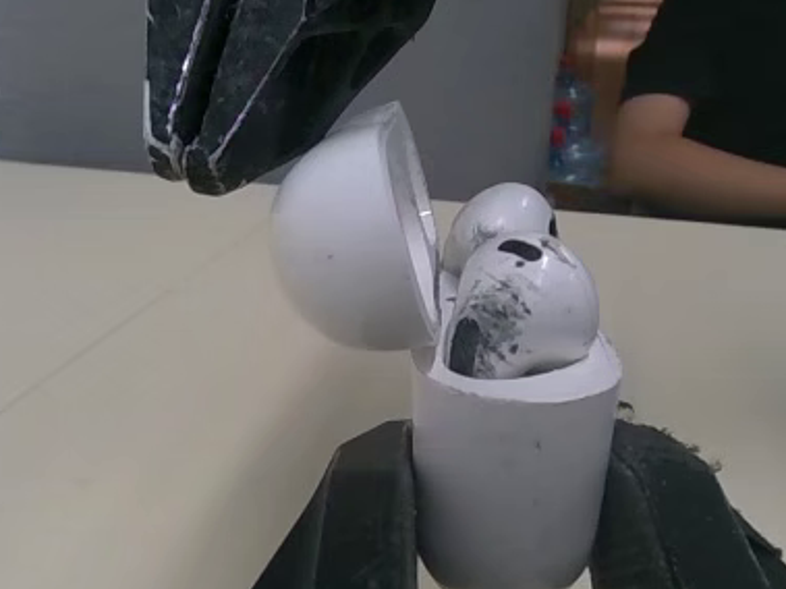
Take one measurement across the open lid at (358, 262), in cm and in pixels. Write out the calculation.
True size ≈ 2.0 cm
Opposite edges: (331, 135), (377, 349)
Size in the image = sqrt((377 - 331)^2 + (349 - 135)^2) = 219 px
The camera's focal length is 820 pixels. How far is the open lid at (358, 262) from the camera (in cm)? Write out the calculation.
Depth = focal length * true size / size in the image = 820 * 2.0 / 219 = 7.5 cm
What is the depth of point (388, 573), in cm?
6.7
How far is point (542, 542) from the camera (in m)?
0.08
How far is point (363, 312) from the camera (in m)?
0.07
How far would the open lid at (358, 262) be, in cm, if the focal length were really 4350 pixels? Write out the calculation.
Depth = focal length * true size / size in the image = 4350 * 2.0 / 219 = 39.7 cm
